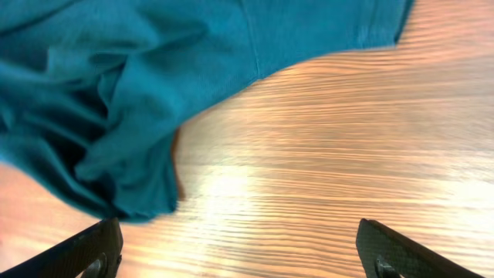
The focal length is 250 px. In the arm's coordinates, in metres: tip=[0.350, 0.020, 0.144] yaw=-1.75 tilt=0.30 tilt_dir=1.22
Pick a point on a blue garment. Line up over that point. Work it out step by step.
Blue garment: at (117, 66)
Where the gripper would land: (293, 116)
Offset right in the image ≈ -0.192 m
Offset up in the image ≈ 0.039 m
Image right, in the arm's axes = (cos(yaw), sin(yaw)) = (cos(-1.75), sin(-1.75)) = (-0.178, -0.984)
Image up, in the arm's axes = (-sin(yaw), cos(yaw)) = (0.984, -0.178)
Move = offset right * image right + offset up * image up = -0.192 * (-0.178, -0.984) + 0.039 * (0.984, -0.178) = (0.073, 0.182) m
New position = tip + move = (0.350, 0.020) + (0.073, 0.182) = (0.423, 0.202) m
Distance to move = sqrt(0.073^2 + 0.182^2) = 0.196 m
Lined up to begin with (within 0.02 m)? 0.196 >= 0.02, so no
